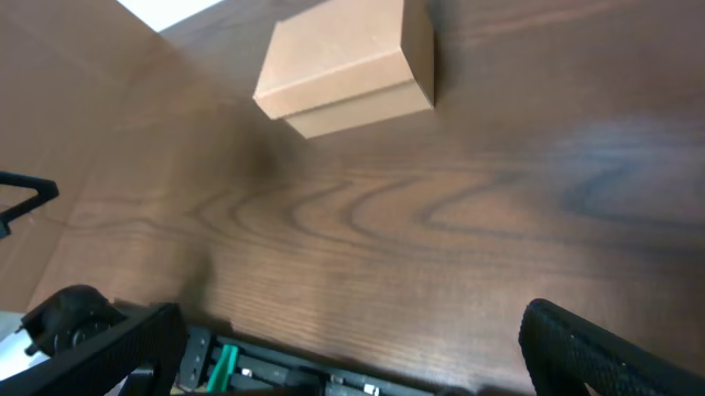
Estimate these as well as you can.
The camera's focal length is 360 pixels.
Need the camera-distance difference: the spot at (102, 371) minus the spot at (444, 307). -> Close to -0.265 m.
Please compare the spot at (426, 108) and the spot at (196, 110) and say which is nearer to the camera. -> Going with the spot at (426, 108).
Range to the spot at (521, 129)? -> It's roughly 0.361 m from the lens.
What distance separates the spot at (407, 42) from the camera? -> That's 0.363 m.
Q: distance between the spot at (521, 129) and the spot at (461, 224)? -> Somewhere around 0.116 m.
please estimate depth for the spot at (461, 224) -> Close to 0.355 m.
